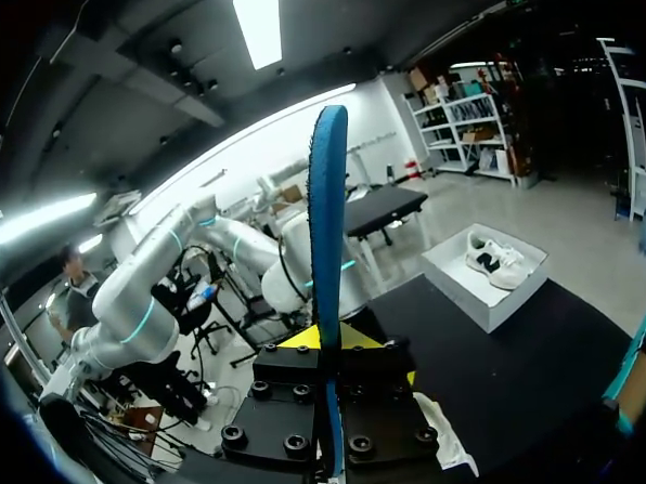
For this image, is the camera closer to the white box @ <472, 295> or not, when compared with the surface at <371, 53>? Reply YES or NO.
YES
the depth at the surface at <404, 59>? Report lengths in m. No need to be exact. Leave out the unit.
3.7
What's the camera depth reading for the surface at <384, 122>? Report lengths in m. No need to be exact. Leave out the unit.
4.4
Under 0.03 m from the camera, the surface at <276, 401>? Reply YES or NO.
NO
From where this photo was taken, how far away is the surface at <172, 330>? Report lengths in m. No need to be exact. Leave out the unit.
0.4
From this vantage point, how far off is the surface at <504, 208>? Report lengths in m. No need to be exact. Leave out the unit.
2.2
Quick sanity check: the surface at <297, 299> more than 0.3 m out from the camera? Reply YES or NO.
YES
